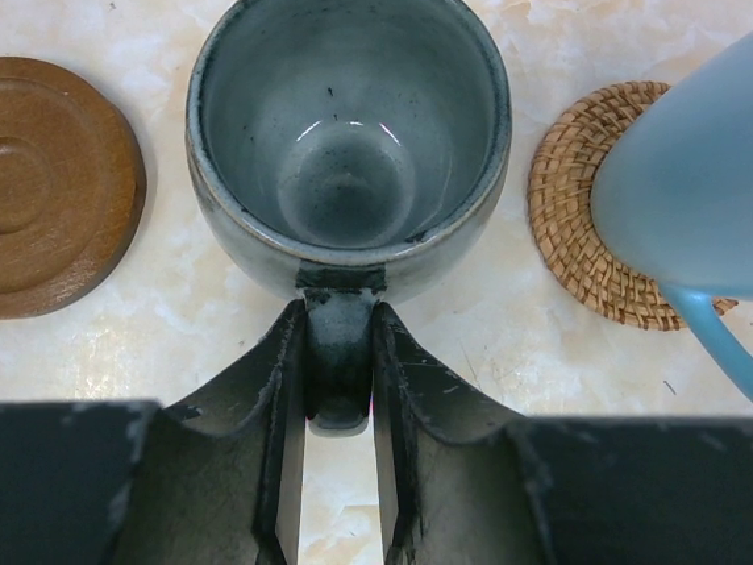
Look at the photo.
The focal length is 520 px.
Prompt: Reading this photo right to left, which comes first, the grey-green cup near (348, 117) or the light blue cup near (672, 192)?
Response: The light blue cup.

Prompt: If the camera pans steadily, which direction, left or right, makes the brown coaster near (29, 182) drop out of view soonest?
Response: Right.

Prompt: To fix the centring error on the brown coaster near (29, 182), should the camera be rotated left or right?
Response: Left.

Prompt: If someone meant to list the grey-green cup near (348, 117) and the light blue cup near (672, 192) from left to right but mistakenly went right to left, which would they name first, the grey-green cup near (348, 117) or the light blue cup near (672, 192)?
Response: The light blue cup.

